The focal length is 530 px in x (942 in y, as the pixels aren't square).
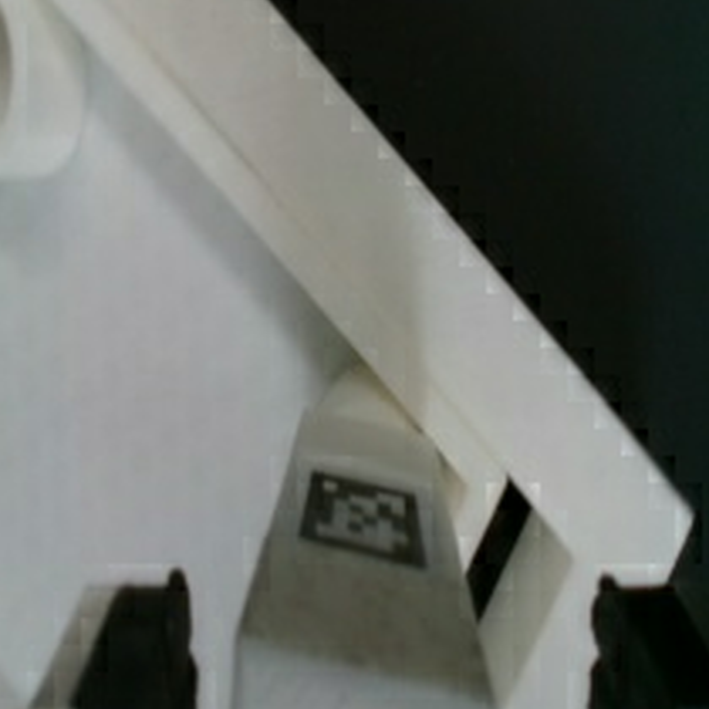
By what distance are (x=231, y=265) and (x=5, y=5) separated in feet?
0.205

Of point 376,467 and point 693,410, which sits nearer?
point 376,467

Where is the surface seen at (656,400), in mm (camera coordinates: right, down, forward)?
(84, 7, 148)

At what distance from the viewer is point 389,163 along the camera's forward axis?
11.7 cm

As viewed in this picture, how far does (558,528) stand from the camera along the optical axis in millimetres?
123

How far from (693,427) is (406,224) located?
9.2cm

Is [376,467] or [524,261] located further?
[524,261]

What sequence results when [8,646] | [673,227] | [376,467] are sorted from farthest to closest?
[8,646], [673,227], [376,467]

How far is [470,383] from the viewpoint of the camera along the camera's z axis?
121 mm

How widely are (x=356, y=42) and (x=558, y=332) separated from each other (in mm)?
72

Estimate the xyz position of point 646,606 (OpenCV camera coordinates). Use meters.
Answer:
(0.043, 0.021, 0.079)

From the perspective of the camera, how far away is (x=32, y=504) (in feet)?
0.538

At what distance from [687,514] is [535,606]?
0.036 meters

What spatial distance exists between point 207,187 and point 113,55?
33 mm

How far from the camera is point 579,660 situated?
12.8 cm

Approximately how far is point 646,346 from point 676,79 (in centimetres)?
4.0

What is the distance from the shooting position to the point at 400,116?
145 millimetres

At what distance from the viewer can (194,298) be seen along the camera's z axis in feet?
0.498

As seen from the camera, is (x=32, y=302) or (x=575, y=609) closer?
(x=575, y=609)

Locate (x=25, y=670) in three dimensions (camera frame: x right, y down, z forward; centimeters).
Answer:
(-10.4, 5.6, 17.0)

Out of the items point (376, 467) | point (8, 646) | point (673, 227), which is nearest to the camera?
point (376, 467)

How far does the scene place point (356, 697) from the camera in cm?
6.4

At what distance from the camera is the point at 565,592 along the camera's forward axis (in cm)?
12.6
